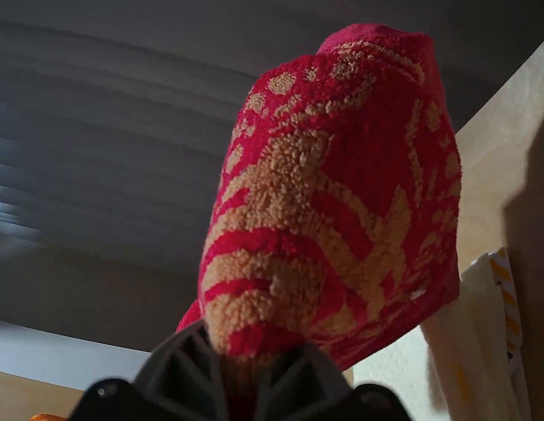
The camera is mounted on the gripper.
Input: How far is the surface at (38, 297) from me, looking through this camera? Use a full sentence.
Output: The surface at (38, 297) has a depth from the camera of 6.6 feet.
Input: Estimate how far from the lens the surface at (429, 369) is. Use a full sentence.
Output: The surface at (429, 369) has a depth from the camera of 0.9 feet.
Input: Let me know the depth of the surface at (112, 4). Use a full sentence.
Output: Looking through the camera, the surface at (112, 4) is about 2.6 feet away.
Input: How far would I have to move to get from the surface at (38, 297) to the surface at (38, 266) in a straight line? Use a full sentence.
Output: The actual distance between the surface at (38, 297) and the surface at (38, 266) is close to 0.7 feet.
